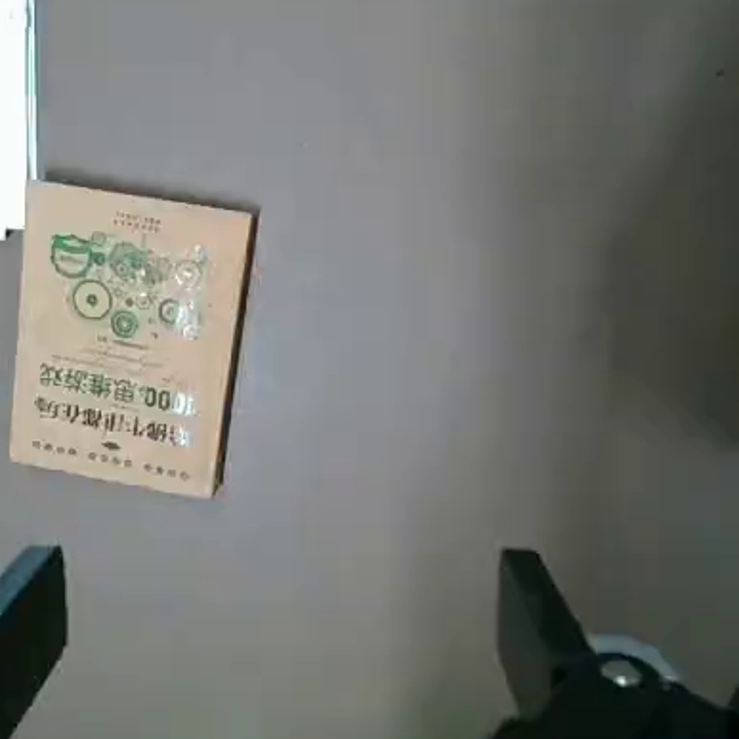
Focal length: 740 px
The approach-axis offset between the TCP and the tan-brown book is 42 cm.
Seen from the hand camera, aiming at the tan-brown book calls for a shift up.
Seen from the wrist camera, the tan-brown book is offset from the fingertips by 15 cm to the left.
